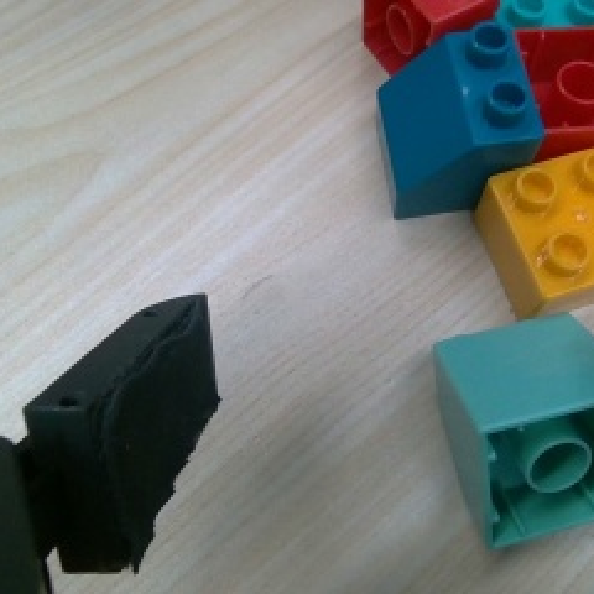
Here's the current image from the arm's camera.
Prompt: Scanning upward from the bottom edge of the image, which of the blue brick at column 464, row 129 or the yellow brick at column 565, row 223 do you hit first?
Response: the yellow brick

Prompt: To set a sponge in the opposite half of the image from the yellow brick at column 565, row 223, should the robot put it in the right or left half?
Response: left

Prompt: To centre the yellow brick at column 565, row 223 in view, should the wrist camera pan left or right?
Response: right

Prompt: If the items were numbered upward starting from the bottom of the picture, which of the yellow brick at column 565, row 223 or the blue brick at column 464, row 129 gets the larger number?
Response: the blue brick

